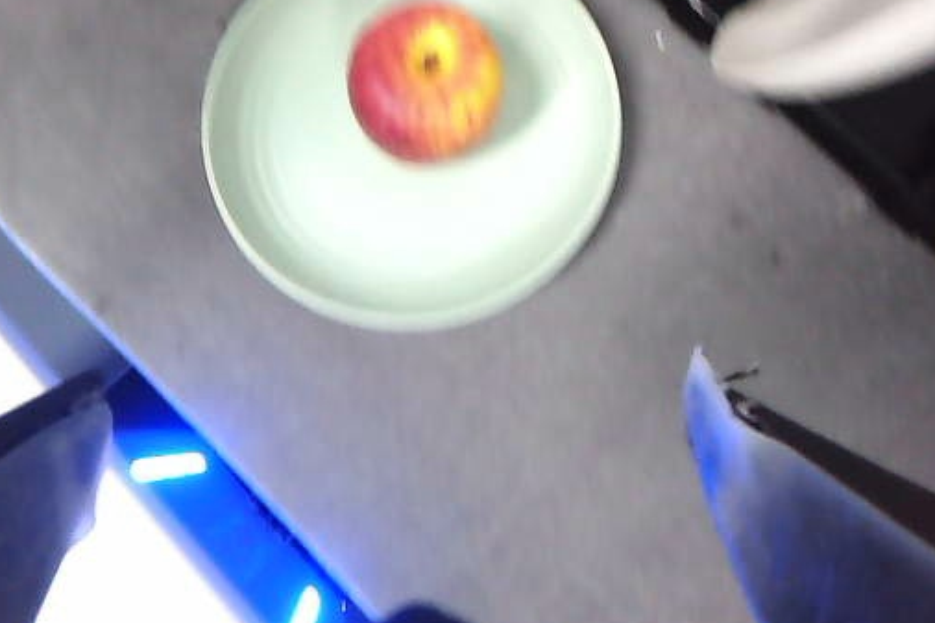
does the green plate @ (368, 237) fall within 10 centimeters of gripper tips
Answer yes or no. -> no
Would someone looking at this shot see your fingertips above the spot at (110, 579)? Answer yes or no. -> yes
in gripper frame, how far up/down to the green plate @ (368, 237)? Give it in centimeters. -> 7.8 down
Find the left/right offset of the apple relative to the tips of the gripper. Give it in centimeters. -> 0.9 to the right
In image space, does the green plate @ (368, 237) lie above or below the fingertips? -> above
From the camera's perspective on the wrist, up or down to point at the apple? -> up
